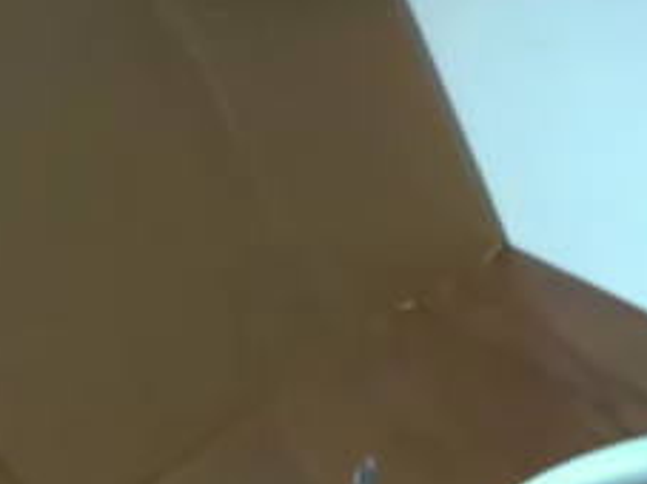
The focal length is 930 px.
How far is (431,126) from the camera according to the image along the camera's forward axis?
3.428 ft

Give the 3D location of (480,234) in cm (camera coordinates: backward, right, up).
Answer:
(-110.3, 18.9, 0.8)

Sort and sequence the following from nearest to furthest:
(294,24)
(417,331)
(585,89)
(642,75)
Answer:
(642,75)
(585,89)
(294,24)
(417,331)

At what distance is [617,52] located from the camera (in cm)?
70.0

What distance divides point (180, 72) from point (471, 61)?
0.294 metres

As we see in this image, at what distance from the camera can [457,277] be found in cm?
110.4

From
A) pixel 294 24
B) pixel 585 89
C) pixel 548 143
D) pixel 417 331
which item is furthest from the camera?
pixel 417 331

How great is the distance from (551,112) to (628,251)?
0.150 meters

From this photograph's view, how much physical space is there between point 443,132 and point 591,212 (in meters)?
0.231

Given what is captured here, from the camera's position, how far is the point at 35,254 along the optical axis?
3.072 feet

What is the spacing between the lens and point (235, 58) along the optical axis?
37.53 inches

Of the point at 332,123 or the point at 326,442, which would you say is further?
the point at 332,123

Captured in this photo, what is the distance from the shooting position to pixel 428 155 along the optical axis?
1.054 meters

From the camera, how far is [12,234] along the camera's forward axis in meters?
0.925

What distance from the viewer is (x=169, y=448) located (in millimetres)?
1034

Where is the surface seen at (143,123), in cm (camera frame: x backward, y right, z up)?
(-94.0, -17.7, 11.7)

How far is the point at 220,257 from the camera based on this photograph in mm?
999

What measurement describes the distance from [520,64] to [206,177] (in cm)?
34.0

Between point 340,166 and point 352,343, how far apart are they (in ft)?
0.687

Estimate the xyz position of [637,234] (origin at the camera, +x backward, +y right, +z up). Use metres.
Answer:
(-0.829, 0.287, 0.006)

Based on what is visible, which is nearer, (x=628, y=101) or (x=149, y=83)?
(x=628, y=101)

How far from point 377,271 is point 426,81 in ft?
0.730

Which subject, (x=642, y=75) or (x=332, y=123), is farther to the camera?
(x=332, y=123)
